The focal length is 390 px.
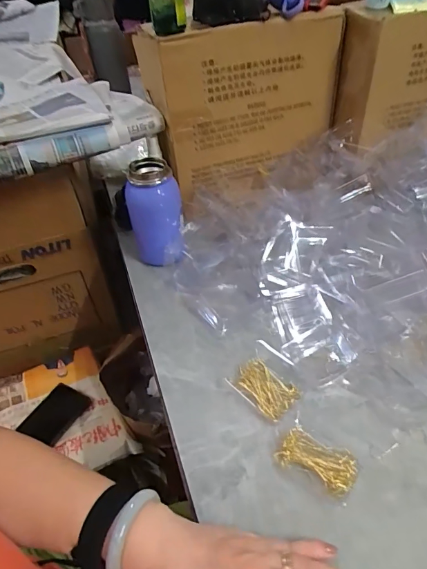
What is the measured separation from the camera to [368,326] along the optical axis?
0.475 metres

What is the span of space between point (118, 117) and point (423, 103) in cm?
48.8

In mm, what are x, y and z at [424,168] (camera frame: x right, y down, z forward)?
(322, -177, 593)

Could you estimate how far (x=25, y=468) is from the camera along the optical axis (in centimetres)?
32.7

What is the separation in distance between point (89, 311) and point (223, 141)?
1.501ft

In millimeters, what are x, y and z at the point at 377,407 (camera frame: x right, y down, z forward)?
(174, 130, 409)

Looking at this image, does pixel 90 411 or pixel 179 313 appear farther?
pixel 90 411

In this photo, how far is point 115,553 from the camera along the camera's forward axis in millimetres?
295

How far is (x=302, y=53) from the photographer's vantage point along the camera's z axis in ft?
1.909

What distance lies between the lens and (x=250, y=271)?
551 mm

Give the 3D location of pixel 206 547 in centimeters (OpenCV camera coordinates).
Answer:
(-0.5, 19.8, 29.1)

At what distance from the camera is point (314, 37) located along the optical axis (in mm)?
570

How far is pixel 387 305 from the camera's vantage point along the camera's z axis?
488mm

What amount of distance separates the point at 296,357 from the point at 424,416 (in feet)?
0.476

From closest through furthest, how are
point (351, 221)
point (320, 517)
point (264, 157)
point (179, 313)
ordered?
point (320, 517)
point (179, 313)
point (351, 221)
point (264, 157)

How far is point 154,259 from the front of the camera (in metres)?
0.596

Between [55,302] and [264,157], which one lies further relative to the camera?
[55,302]

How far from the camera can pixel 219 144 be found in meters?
0.625

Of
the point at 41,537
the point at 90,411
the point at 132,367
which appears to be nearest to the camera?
the point at 41,537

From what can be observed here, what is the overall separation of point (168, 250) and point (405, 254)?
327 mm

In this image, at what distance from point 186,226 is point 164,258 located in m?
0.067

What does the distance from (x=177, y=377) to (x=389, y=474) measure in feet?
0.776

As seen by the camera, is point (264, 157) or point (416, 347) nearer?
point (416, 347)
